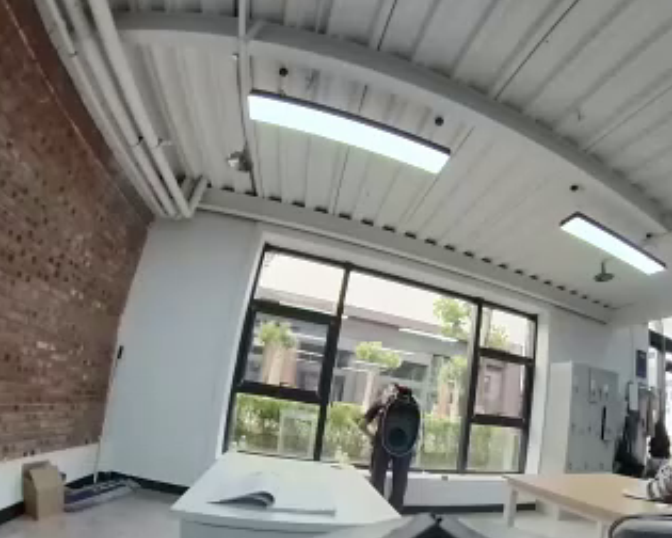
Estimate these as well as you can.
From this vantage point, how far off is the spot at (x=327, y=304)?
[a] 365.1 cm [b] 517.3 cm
a
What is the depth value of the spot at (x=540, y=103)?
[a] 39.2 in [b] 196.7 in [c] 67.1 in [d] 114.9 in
c
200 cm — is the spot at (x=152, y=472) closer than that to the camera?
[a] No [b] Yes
a
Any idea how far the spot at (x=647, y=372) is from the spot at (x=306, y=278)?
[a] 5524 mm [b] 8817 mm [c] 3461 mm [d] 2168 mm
a
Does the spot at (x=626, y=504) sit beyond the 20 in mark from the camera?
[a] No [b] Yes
b
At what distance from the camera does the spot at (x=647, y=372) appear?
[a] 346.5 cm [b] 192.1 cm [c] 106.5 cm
a
